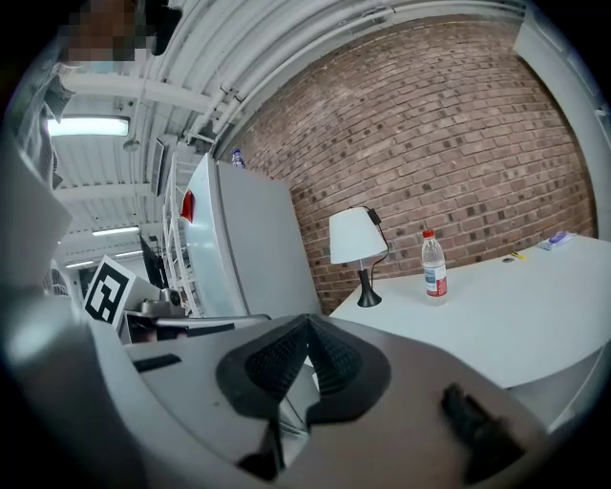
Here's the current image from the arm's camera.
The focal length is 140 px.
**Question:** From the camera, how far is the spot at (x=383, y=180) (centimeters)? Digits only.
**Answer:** 70.0

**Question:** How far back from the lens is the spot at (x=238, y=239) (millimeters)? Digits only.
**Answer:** 570

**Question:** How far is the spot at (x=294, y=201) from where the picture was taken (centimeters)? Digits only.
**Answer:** 104.2

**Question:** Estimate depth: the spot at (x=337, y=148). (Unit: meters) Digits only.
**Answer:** 0.812

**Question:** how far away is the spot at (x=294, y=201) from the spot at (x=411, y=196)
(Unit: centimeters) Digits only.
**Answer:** 76.3

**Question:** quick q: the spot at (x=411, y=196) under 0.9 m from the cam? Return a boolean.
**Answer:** true

